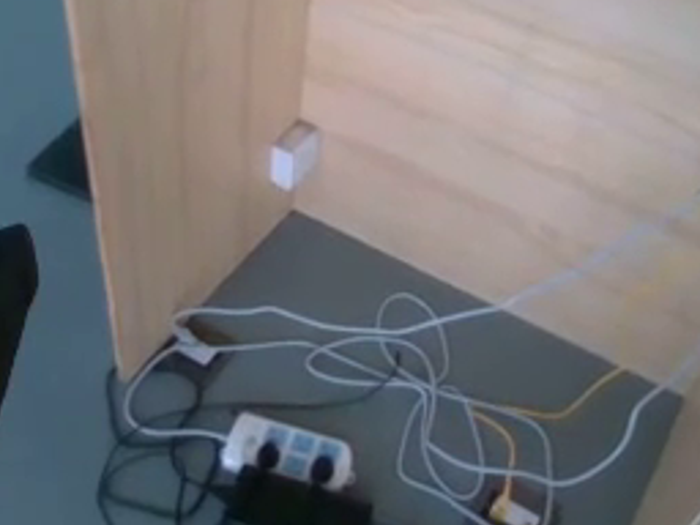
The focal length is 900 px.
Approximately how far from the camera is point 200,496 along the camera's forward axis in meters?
1.252

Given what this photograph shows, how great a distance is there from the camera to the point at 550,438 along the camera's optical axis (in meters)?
1.358

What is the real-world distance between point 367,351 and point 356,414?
0.371ft

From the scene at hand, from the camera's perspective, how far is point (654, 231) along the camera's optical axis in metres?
1.276

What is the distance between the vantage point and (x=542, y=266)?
1.409 metres

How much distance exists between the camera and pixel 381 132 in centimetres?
139.2

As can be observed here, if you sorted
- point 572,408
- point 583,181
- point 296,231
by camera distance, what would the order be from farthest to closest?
1. point 296,231
2. point 572,408
3. point 583,181

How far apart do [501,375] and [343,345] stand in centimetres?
25.3

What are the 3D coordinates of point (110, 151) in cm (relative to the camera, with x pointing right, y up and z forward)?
(-28.3, 12.9, 105.2)

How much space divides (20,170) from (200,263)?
45.9 centimetres

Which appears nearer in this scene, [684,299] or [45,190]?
[684,299]

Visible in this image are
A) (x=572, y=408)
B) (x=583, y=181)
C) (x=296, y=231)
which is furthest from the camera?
(x=296, y=231)

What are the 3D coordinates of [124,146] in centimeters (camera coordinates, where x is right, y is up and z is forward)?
(-27.1, 13.7, 106.8)

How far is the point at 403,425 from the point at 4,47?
1146 millimetres

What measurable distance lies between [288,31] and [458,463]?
66.6 cm

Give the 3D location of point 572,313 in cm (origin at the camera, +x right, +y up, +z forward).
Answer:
(34.6, -8.1, 143.8)

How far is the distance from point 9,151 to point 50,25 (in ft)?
1.249

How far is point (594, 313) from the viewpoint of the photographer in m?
1.416

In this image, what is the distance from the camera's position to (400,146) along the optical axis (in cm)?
139.1

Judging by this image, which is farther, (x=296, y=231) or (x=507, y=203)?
(x=296, y=231)

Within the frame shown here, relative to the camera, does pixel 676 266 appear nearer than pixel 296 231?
Yes

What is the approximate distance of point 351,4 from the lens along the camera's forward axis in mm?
1268

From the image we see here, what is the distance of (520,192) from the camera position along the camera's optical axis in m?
1.343
